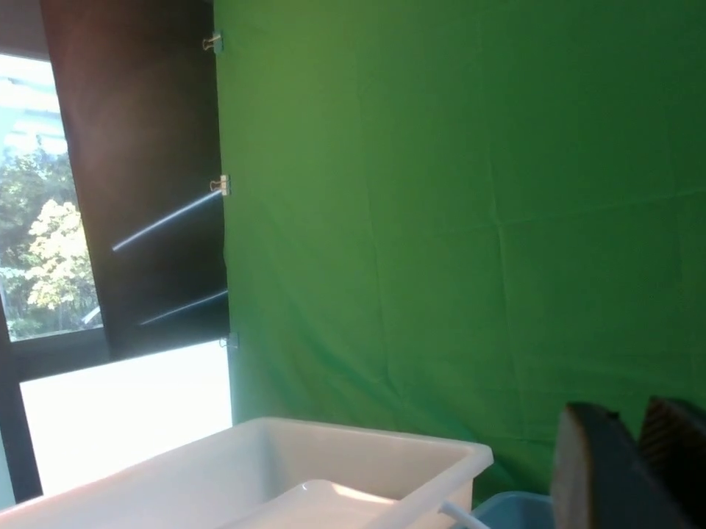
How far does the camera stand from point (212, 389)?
4.768ft

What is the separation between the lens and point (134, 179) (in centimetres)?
102.8

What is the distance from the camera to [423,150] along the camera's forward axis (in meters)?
0.821

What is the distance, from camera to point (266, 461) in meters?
0.984

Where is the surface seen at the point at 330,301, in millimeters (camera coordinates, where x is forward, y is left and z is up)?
(943, 32, -53)

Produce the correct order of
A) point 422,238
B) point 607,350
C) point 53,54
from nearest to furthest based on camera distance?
1. point 607,350
2. point 422,238
3. point 53,54

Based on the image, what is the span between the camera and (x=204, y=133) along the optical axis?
1071mm

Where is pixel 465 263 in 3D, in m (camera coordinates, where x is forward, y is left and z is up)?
(0.799, -0.135, 0.001)

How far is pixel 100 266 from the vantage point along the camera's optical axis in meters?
1.009

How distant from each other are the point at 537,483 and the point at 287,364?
41.0cm

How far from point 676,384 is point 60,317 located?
1564 millimetres

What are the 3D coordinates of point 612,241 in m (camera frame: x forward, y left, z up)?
(0.686, -0.270, 0.024)

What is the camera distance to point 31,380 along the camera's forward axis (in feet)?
5.416

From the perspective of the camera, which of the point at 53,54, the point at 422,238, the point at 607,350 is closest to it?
the point at 607,350

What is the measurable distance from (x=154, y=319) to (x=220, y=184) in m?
0.235

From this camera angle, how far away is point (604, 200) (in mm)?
686

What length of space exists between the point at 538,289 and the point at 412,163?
22.4 centimetres

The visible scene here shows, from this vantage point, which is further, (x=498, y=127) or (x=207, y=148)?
(x=207, y=148)

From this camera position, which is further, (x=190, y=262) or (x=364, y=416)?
(x=190, y=262)

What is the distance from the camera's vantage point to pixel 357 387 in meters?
0.924

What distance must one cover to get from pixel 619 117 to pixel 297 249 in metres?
0.481

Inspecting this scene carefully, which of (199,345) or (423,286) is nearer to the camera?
(423,286)

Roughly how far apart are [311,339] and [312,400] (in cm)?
9.3
